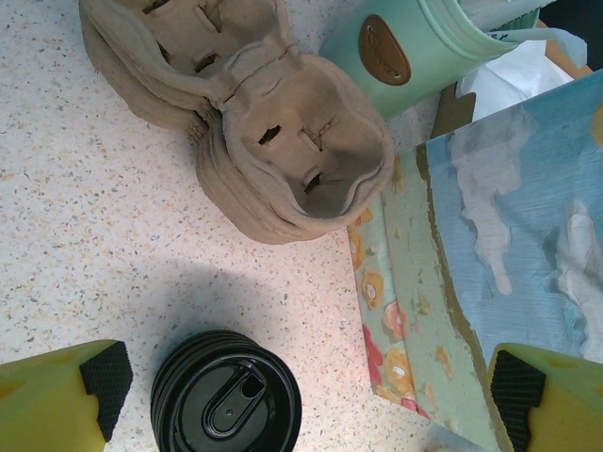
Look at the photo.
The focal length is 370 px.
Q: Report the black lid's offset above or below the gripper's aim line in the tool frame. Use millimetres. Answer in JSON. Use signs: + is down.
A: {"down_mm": 137}
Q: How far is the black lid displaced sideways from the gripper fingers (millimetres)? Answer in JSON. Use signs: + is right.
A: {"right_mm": -54}
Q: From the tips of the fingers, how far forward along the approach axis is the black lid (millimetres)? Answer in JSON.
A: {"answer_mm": 95}
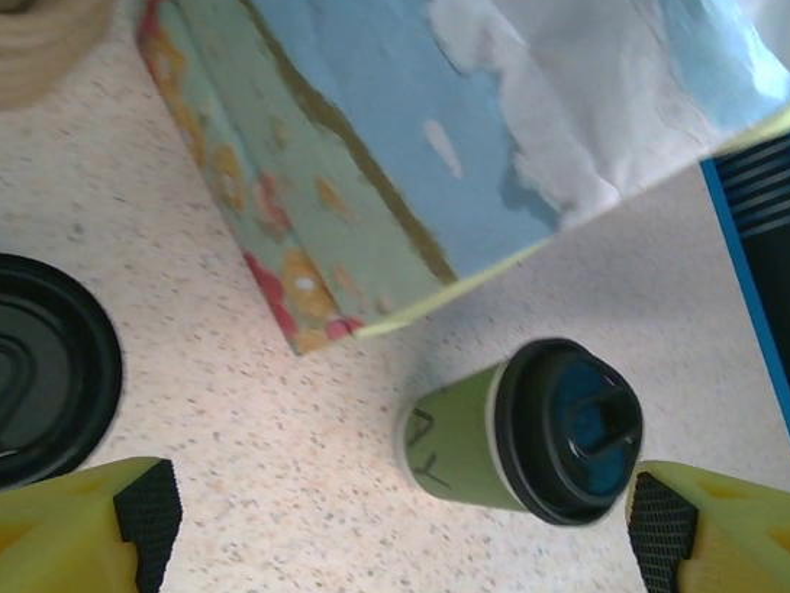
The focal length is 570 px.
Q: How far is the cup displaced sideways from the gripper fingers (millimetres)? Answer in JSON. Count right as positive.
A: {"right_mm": 61}
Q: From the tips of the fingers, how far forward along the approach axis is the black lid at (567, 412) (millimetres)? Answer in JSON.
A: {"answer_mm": 136}
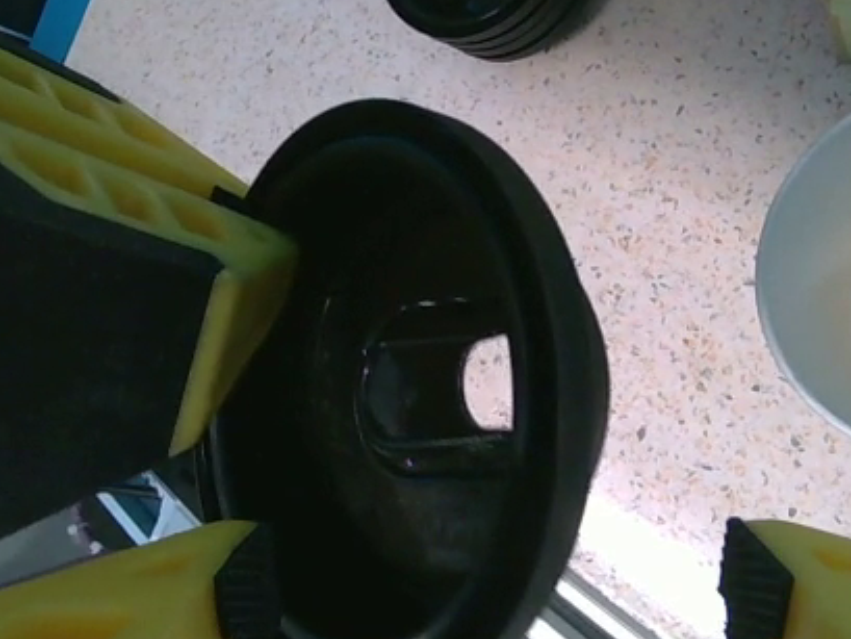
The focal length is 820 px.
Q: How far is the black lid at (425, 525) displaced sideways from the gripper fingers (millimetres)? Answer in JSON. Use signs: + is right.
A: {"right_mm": -11}
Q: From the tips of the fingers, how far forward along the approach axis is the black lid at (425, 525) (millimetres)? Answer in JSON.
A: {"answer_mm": 31}
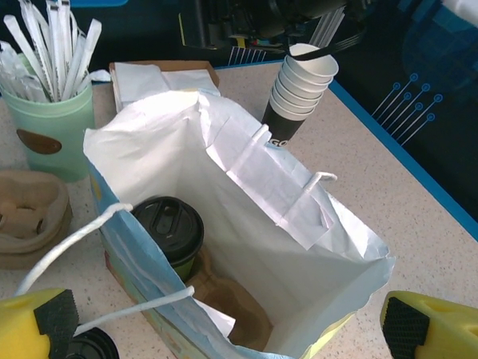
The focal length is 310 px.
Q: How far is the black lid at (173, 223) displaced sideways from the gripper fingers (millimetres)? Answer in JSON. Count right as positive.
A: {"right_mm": -60}
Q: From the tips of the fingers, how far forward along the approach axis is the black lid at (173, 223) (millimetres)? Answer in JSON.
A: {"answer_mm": 222}
